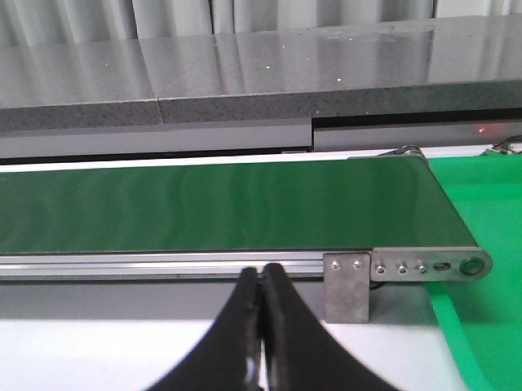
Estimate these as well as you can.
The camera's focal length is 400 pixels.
How far must the end effector travel sideways and vertically to aim directly at the green tray at (479, 313)? (in centimetres) No need to be exact. Format: JSON Use signs: + is right and down.
Answer:
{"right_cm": 17, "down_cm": 14}
Tell me the along-axis distance from the gripper's tips to the green tray at (479, 313). (in centimetres) No need to be exact. Format: JSON
Answer:
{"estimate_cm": 17}
